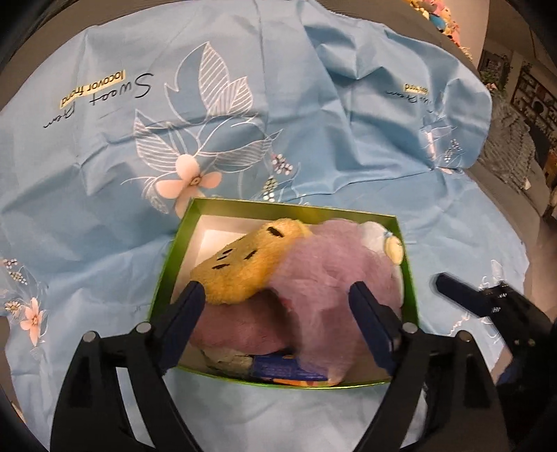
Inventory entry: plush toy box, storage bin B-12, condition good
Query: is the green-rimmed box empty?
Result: No, it has soft toys in it.
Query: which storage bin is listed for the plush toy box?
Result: The plush toy box is listed under storage bin B-12.
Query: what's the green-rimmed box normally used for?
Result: holding or storing things
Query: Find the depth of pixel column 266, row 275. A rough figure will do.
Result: 16 cm
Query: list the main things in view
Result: flowered sheet, green-rimmed box, plush toys, black gripper parts
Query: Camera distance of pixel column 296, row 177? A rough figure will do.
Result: 35 cm
